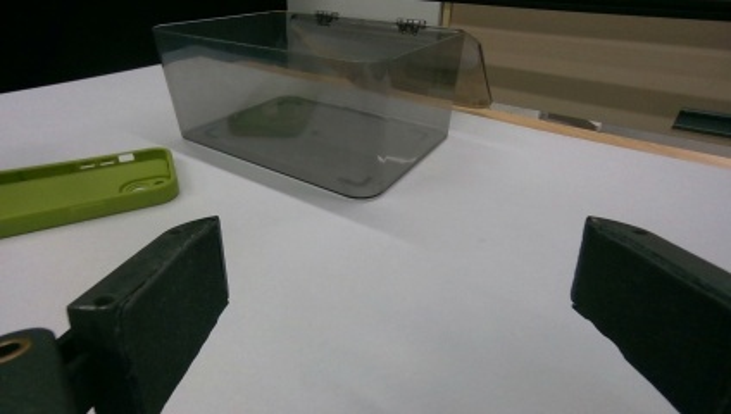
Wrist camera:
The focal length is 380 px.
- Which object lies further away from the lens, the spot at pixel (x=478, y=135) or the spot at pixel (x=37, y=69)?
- The spot at pixel (x=37, y=69)
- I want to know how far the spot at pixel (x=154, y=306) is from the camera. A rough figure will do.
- 6 centimetres
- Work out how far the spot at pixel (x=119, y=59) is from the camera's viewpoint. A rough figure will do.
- 121 centimetres
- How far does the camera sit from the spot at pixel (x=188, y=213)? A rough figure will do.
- 26 centimetres
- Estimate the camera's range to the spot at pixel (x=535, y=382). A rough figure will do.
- 16 centimetres
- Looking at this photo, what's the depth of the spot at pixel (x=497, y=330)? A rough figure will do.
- 18 centimetres
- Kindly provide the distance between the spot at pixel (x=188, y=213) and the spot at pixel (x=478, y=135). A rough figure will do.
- 28 centimetres
